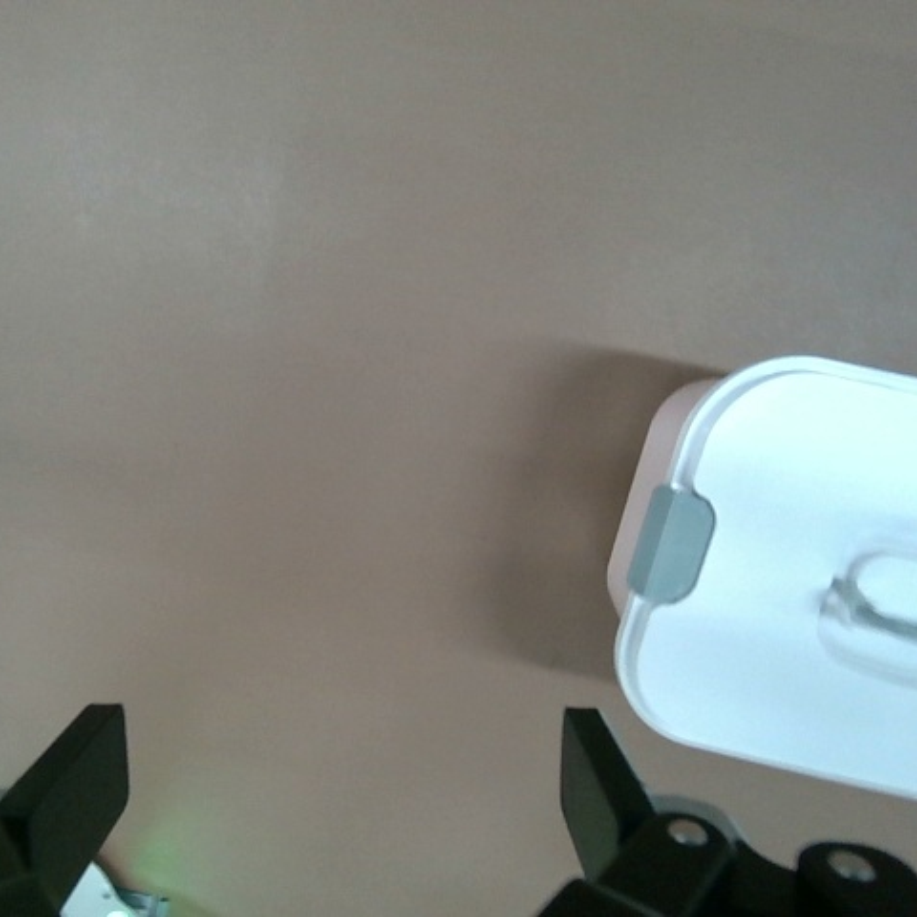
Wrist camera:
- the box @ x=845, y=574 lateral side: Right
